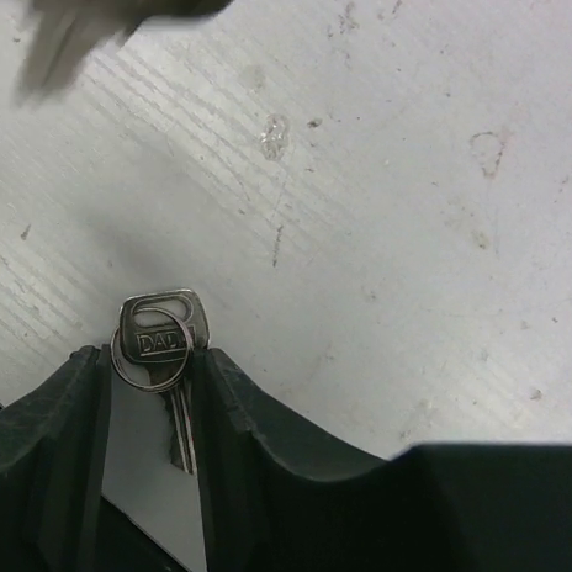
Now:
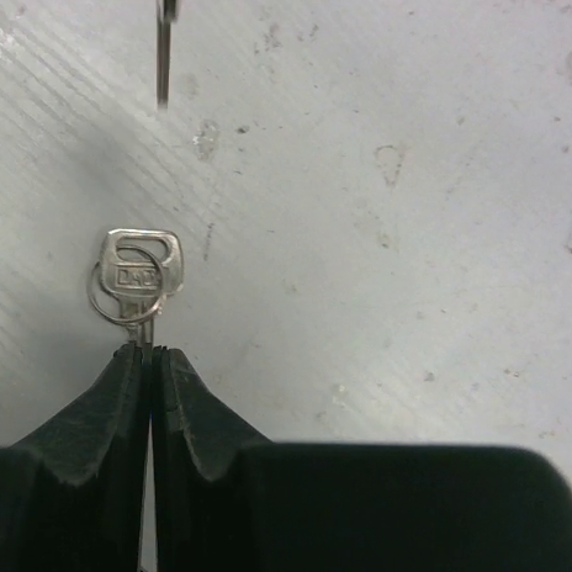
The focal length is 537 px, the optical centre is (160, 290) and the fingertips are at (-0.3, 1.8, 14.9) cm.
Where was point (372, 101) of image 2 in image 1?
[468, 82]
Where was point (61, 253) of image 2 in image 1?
[120, 261]
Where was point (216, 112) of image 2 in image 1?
[285, 105]
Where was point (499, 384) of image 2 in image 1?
out of view
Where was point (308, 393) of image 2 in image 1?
[391, 410]
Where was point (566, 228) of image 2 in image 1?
out of view
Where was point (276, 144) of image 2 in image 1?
[353, 137]
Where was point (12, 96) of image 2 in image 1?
[70, 101]
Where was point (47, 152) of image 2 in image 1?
[106, 156]
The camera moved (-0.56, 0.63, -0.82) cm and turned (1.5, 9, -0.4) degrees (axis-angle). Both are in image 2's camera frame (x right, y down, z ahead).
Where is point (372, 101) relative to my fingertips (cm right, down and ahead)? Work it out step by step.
Match in image 1: (468, 82)
Lens distortion: small, but the shift is too small to rely on once the turn is undone
Estimated depth ≈ 16.5 cm
Right of the camera = (x - centre x) * depth / focal length = (372 - 160) * 16.5 / 537 = 6.5 cm
Down from the camera = (y - centre y) * depth / focal length = (101 - 290) * 16.5 / 537 = -5.8 cm
From the fingertips = (right, down, depth) - fingertips = (6.5, -5.8, 16.5) - (-0.3, 1.8, 14.9) = (6.8, -7.6, 1.6) cm
Between the fingers? no
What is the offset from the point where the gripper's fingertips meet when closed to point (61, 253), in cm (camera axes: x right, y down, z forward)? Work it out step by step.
Match in image 1: (120, 261)
Lens distortion: small
With the camera's turn undone = (120, 261) rotated by (-1.5, -9, 0.4) degrees = (34, 274)
Disparity in x = 34 - 61 = -27 px
Pixels from centre = 34 - 160 = -126 px
Depth = (focal length * move right - pixels from centre * move ahead) / disparity = (537 * (-0.56) - (-126) * (-0.82)) / (-27) = (-300.72 - 103.32) / (-27) = -404.04 / (-27) = 15.0 cm
Right of the camera = (x - centre x) * depth / focal length = (61 - 160) * 15.0 / 537 = -2.8 cm
Down from the camera = (y - centre y) * depth / focal length = (253 - 290) * 15.0 / 537 = -1.0 cm
From the fingertips = (right, down, depth) - fingertips = (-2.8, -1.0, 15.0) - (-0.3, 1.8, 14.9) = (-2.5, -2.8, 0.1) cm
Between the fingers? no
